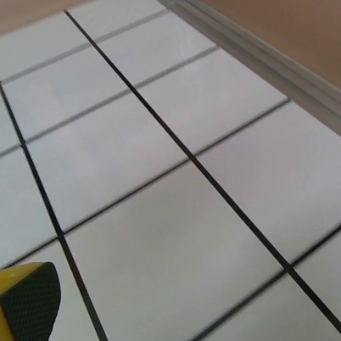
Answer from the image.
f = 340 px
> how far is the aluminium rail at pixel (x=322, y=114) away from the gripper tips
0.193 meters.
